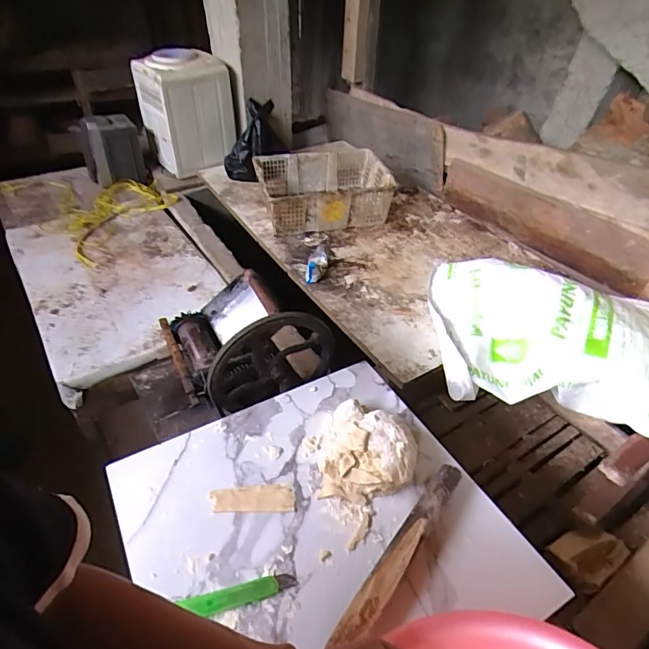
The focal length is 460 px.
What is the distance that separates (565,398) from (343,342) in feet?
1.806

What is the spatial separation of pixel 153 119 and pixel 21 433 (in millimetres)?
1180

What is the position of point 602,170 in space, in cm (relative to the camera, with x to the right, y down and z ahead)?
(84.1, -46.7, 140.0)

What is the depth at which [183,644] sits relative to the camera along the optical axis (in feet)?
1.310

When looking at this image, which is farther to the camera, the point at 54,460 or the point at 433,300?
the point at 54,460

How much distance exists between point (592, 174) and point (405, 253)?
2.003 feet

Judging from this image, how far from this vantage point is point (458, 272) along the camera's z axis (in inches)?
49.23

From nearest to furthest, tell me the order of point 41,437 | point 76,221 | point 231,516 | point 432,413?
point 231,516, point 432,413, point 41,437, point 76,221

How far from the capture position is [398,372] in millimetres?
1151

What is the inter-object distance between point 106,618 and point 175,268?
122.0 centimetres

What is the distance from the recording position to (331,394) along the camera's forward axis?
0.847 m

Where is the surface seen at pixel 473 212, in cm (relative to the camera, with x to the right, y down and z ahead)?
(61.0, -45.6, 189.2)

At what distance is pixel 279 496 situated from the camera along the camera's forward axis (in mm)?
685

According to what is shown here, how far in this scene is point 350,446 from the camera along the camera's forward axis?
69.6 centimetres

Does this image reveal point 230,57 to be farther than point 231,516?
Yes

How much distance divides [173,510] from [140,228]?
3.989 feet

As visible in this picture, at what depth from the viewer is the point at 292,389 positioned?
0.849 meters

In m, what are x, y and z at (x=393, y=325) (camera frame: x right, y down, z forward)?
(0.191, 0.003, 1.287)

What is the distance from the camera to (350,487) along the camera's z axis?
0.684 m

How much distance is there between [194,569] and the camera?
607 millimetres

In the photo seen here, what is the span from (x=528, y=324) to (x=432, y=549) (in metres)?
0.689

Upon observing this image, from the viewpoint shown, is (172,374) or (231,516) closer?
(231,516)

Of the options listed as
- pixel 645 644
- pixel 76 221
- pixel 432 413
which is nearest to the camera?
pixel 645 644
